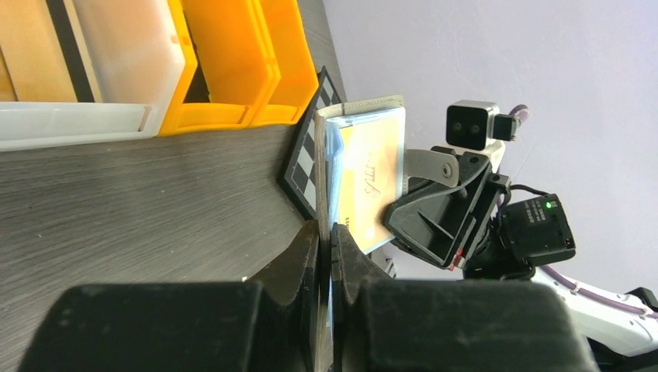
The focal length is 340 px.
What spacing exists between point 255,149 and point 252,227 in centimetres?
10.2

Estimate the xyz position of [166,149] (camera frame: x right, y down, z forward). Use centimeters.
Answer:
(-14.8, -3.3, 30.4)

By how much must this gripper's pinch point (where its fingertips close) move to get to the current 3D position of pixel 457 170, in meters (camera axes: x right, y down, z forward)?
(0.088, -0.029, 0.071)

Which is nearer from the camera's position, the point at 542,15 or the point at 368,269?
the point at 368,269

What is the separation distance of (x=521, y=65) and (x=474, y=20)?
13.6 centimetres

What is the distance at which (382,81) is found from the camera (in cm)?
79.6

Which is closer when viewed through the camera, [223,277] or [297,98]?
[223,277]

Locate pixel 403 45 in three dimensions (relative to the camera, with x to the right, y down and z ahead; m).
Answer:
(0.171, -0.324, 0.765)

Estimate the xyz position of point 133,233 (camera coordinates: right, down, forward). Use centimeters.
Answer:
(-15.3, 3.7, 25.9)

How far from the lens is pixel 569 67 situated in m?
0.663

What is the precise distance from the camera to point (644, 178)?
658 millimetres

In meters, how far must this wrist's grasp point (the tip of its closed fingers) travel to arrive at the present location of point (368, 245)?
0.086

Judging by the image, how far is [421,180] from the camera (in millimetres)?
275

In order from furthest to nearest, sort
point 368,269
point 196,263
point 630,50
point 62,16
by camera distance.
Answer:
point 630,50
point 196,263
point 62,16
point 368,269

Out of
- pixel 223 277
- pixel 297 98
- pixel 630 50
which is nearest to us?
pixel 223 277

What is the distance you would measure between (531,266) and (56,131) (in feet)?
1.341

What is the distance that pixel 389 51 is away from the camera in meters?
0.779

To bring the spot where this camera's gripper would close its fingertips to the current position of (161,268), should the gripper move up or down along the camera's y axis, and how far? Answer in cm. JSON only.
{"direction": "down", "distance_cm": 5.0}

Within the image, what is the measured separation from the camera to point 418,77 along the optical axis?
30.19 inches

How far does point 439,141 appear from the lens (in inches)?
30.53

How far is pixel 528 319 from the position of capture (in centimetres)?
3.2

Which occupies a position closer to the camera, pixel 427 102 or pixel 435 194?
pixel 435 194

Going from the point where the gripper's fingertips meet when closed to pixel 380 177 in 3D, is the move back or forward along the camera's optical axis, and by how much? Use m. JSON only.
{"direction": "forward", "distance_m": 0.069}

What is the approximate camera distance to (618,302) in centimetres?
40.0

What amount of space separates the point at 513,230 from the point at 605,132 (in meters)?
0.528

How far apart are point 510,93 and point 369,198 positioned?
64.4 centimetres

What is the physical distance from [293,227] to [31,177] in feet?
1.012
